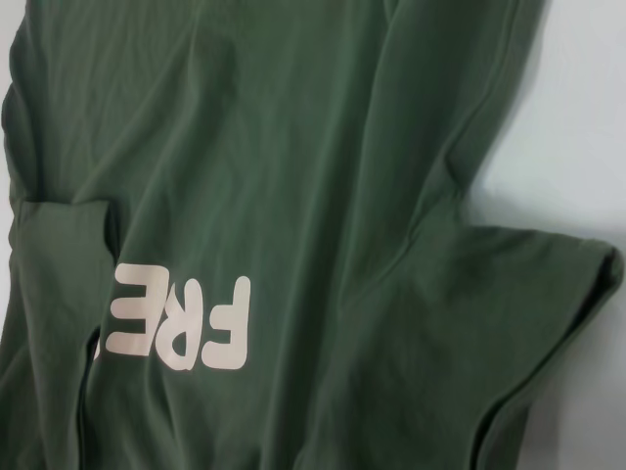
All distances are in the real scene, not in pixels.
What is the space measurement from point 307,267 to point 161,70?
19.1 centimetres

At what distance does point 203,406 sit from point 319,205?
11.9cm

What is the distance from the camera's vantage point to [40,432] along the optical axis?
380mm

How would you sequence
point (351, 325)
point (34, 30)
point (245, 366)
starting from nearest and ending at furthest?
point (351, 325) < point (245, 366) < point (34, 30)

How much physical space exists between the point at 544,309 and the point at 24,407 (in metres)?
0.35

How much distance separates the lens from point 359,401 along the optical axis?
0.24 m

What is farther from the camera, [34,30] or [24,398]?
[34,30]

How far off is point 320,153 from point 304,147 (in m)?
0.01

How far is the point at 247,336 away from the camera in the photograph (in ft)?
0.94

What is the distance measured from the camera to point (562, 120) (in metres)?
0.21

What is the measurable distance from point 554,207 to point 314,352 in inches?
4.52

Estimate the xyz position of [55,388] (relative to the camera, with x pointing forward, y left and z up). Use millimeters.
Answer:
(378, 166, -96)

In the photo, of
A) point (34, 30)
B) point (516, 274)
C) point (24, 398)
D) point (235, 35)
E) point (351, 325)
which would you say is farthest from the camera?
point (34, 30)

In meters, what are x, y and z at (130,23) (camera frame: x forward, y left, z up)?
(0.418, 0.132, 0.149)

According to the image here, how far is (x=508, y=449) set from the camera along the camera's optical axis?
20.0 centimetres

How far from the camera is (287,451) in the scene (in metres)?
0.26

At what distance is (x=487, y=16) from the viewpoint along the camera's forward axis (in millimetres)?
228

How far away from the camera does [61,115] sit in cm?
46.5

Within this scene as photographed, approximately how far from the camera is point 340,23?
281mm

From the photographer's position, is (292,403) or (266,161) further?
(266,161)

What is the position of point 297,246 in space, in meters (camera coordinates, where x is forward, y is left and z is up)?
(0.273, 0.010, -0.005)

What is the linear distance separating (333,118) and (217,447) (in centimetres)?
16.4

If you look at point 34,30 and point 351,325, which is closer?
point 351,325
